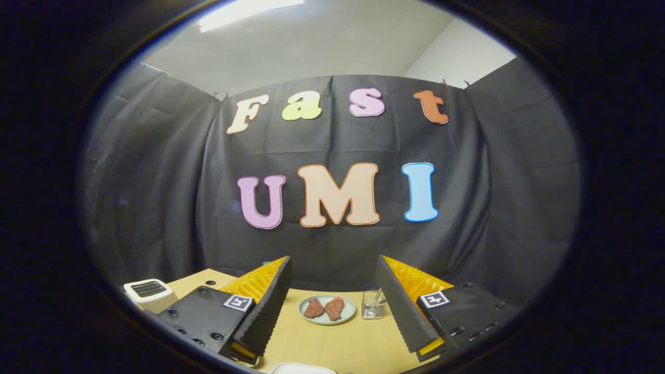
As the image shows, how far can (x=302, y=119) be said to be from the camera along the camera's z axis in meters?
0.815

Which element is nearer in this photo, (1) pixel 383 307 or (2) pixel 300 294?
(1) pixel 383 307

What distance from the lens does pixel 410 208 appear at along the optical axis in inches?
28.65

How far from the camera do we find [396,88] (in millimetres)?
801

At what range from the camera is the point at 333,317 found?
0.414 meters

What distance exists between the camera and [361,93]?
82.4 centimetres

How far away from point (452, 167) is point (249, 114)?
48.56 inches

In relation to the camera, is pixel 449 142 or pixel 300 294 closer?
pixel 300 294

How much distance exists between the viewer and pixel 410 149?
75.7 cm

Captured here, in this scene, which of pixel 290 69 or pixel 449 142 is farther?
pixel 290 69

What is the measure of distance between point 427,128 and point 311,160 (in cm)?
64.1

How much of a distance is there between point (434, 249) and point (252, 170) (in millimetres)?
1027

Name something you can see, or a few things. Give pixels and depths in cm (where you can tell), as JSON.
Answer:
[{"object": "pale wooden worktop", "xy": [322, 345]}, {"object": "small light grey round plate", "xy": [328, 318], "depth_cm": 42.0}, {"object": "white toaster", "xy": [150, 293]}, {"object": "clear glass tumbler", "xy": [373, 304]}]

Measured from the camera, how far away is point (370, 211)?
0.732m

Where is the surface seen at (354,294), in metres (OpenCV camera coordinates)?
(0.072, 0.495, 0.602)

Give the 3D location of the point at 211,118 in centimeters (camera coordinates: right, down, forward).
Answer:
(-89.3, -61.0, 84.8)

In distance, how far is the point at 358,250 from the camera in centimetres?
72.5

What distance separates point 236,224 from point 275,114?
739 mm
